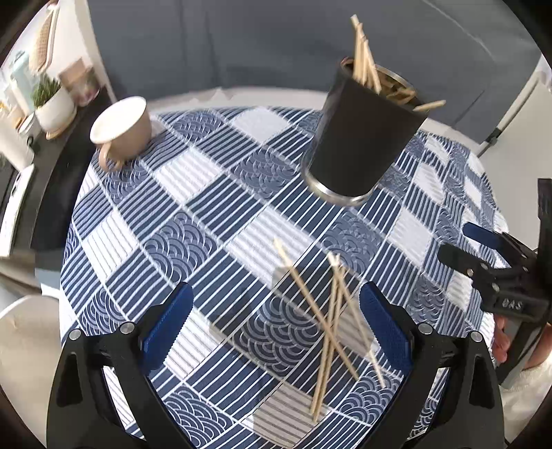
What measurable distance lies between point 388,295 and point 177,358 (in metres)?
0.261

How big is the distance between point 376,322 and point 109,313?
0.892ft

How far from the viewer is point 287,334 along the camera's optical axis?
0.205 metres

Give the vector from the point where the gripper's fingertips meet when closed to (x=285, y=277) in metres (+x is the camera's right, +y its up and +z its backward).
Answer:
(0.012, -0.023, -0.100)

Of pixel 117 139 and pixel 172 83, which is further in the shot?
pixel 172 83

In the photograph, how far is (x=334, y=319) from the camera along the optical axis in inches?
8.46

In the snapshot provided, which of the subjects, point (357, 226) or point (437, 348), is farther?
point (357, 226)

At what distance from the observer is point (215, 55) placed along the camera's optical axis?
11.22 inches

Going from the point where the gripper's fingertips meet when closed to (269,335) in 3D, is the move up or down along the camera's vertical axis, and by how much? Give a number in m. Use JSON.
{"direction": "down", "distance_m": 0.082}

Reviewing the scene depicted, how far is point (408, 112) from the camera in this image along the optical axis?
141 millimetres

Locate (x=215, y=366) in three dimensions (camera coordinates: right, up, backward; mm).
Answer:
(-62, -148, -180)

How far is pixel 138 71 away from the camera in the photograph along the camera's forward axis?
267 mm

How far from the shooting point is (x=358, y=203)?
28.5cm

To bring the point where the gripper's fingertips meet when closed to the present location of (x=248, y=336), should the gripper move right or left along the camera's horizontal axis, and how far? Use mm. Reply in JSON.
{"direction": "left", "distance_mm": 28}

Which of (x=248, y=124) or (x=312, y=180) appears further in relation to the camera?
(x=248, y=124)

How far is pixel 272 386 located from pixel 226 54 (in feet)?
1.636

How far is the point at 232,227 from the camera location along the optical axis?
0.247 metres

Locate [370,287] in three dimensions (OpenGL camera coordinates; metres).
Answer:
(0.052, -0.034, -0.103)

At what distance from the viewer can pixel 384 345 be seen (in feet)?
0.255

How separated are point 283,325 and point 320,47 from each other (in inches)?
17.63

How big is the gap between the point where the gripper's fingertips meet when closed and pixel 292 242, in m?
0.121

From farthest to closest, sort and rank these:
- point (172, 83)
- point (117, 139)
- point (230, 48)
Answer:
point (172, 83)
point (230, 48)
point (117, 139)

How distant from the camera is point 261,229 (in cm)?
25.1

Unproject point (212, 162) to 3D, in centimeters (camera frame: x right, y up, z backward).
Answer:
(-8.8, 8.9, -28.4)

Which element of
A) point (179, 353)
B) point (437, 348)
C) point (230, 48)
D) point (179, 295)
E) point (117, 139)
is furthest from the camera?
point (230, 48)

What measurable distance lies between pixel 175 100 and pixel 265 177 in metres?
0.290

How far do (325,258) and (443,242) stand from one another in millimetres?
233
